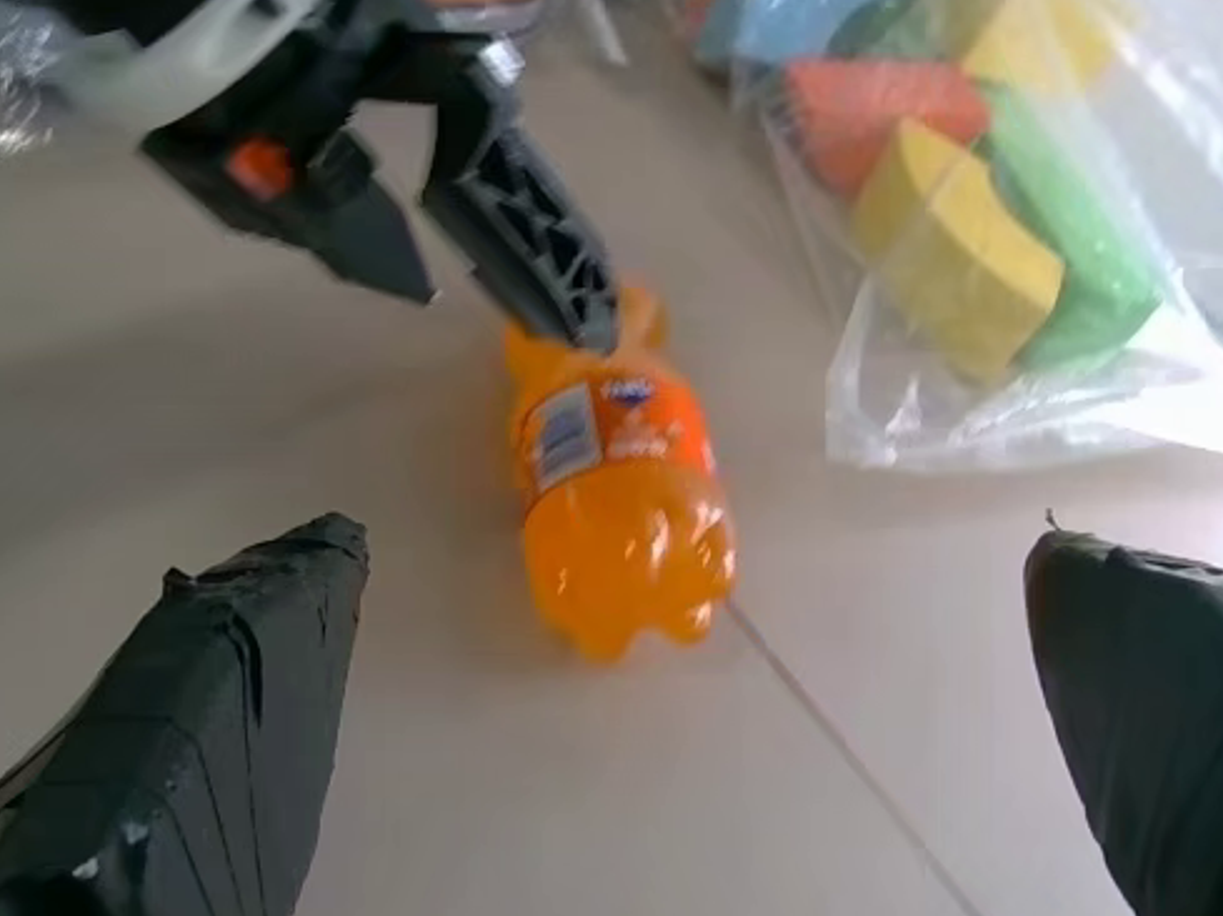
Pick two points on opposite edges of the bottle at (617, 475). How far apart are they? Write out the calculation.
True span ≈ 5.8 cm
Opposite edges: (521, 497), (714, 453)
Apparent span = √((714 − 521)² + (497 − 453)²) = 198 px
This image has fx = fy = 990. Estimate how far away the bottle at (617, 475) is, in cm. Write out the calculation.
Distance = focal length × true span ÷ apparent span = 990 × 5.8 ÷ 198 = 29.0 cm
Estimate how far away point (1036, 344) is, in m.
0.429
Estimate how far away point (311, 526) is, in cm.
9.8
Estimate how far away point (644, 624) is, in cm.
29.0
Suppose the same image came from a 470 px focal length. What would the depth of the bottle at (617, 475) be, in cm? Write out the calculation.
Distance = focal length × true span ÷ apparent span = 470 × 5.8 ÷ 198 = 13.8 cm
